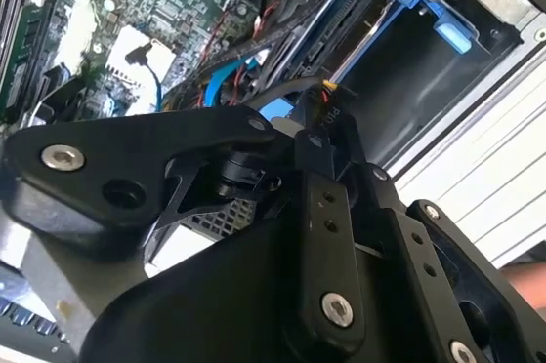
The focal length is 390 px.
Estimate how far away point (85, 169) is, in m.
0.070
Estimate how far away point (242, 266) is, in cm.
7.4
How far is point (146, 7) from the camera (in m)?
0.301
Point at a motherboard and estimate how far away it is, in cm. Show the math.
Position in the image: (103, 3)
Opposite edges: (33, 12), (257, 12)
Size in pixels = 257 - 33 = 224 px
Real size ≈ 17.3 cm
Depth = focal length · real size / size in pixels = 390 · 17.3 / 224 = 30.1 cm
